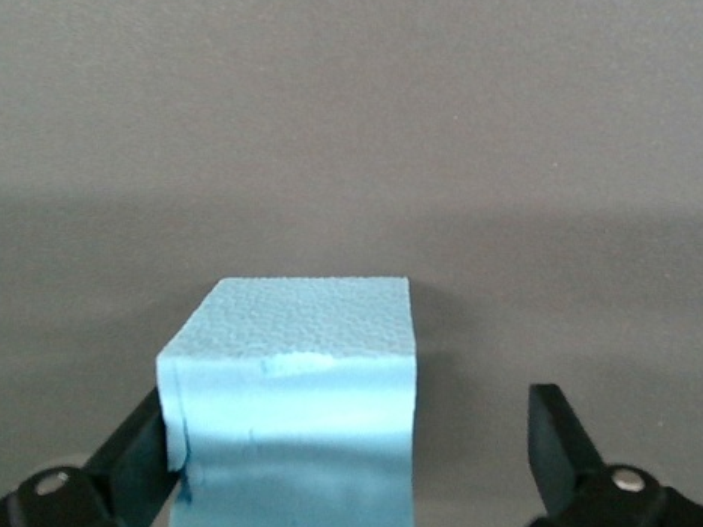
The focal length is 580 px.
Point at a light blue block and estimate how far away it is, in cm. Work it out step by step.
Pixel: (285, 378)
Endpoints: (164, 417), (413, 417)
Apparent span = 413 − 164 = 249 px
Actual span ≈ 5.5 cm
Distance = focal length × actual span / apparent span = 580 × 5.5 / 249 = 12.8 cm
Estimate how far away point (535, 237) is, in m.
0.182
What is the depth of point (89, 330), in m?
0.181
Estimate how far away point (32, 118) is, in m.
0.169
